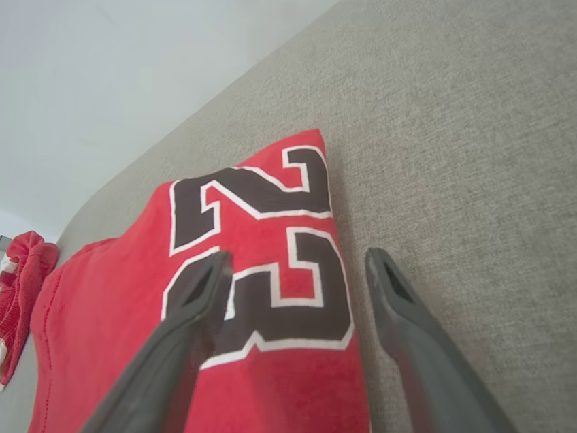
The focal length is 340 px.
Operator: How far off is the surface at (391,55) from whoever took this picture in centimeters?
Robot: 17.1 centimeters
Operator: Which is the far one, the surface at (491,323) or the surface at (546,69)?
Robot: the surface at (546,69)
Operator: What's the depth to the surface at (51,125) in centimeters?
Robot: 70.5 centimeters
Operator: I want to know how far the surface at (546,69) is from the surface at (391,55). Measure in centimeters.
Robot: 7.7 centimeters
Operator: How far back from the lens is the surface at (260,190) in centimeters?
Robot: 12.6 centimeters
